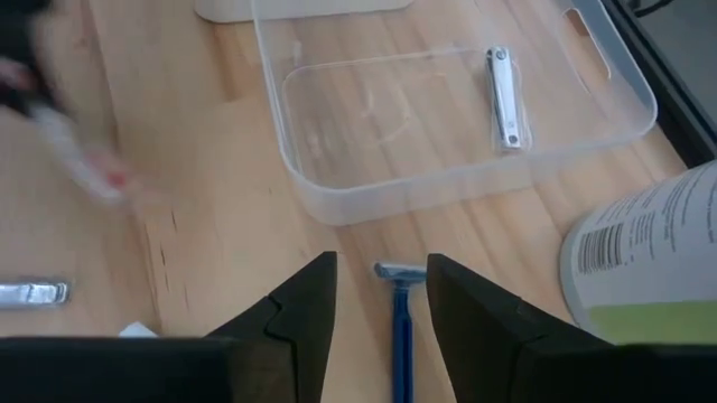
What horizontal-and-vertical displacement aligns the gripper with the nail clipper at <501, 96>? (Unit: centimeters) Answer in JSON. Count left and down as positive.

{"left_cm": -9.6, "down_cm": -3.5}

Am I, at my fingertips, closer than 6.9 cm to the razor at <400, 319>? Answer in JSON.

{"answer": false}

Give me the depth of the canister at <650, 258>. (Unit: centimeters) Answer in JSON.

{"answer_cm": 16.5}

Along the approach vector, what's the offset from the TCP to the nail clipper at <501, 96>? (Unit: centimeters) Answer in JSON.

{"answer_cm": 18.1}

In which direction and by how much should the end effector translate sideways to align with the canister at <650, 258>? (Unit: centimeters) Answer in JSON. Use signs: + is left.

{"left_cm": -12.4}

